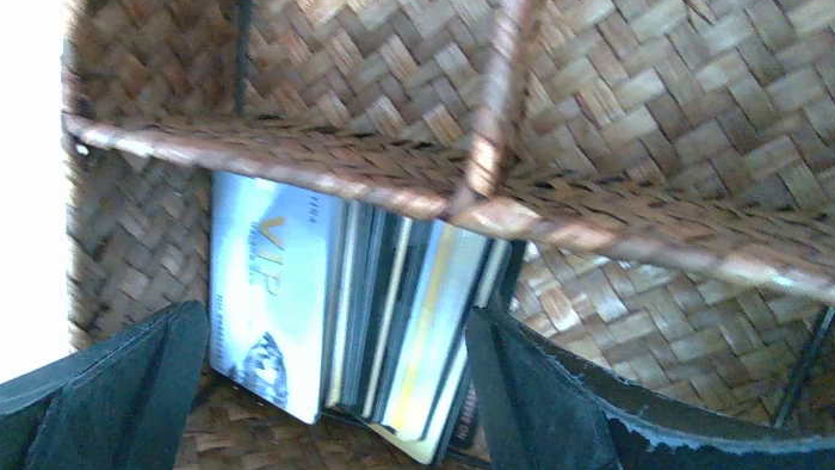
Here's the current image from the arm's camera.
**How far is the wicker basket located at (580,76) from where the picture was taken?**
14.6 cm

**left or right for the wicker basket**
right

